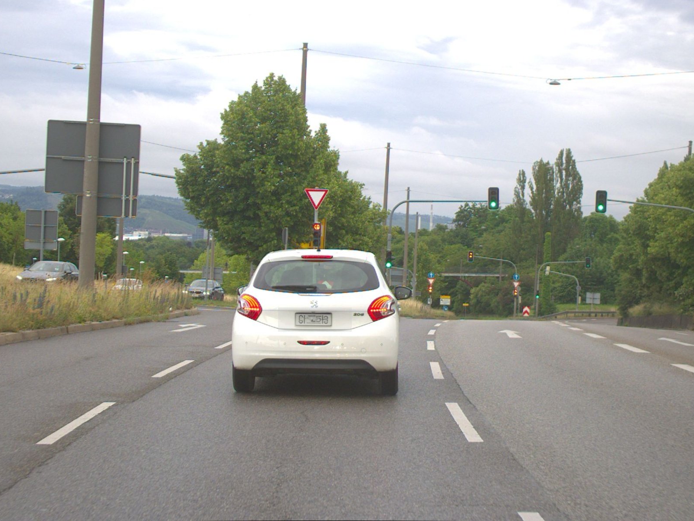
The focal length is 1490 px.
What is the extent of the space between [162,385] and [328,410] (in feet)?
8.59

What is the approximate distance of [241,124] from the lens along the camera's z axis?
203 ft

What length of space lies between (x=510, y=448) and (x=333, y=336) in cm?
334

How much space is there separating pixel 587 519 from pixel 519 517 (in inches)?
14.7

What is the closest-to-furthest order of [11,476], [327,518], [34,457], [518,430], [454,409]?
[327,518]
[11,476]
[34,457]
[518,430]
[454,409]

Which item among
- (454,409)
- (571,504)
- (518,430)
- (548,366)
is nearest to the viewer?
(571,504)

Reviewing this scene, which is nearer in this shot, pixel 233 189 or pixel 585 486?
pixel 585 486

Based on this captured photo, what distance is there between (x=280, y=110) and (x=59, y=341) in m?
40.6

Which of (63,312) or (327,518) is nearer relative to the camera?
(327,518)

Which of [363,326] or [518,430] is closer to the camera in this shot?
[518,430]

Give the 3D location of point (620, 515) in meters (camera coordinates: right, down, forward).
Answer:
(1.52, 1.41, 8.30)

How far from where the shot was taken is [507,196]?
6955 centimetres

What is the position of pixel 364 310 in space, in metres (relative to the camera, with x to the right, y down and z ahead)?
(0.16, 0.47, 13.97)

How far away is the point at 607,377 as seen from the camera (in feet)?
57.8

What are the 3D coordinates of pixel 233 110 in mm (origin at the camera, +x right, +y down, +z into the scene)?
(-4811, -6330, 62910)

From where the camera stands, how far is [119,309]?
102 feet

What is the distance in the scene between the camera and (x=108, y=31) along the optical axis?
119ft

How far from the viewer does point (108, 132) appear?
36365mm

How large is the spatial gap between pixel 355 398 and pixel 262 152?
48206mm

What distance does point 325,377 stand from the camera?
1455 centimetres

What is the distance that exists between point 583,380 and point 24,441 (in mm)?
7999

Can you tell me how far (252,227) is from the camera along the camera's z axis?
62548mm

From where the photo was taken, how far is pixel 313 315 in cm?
1390
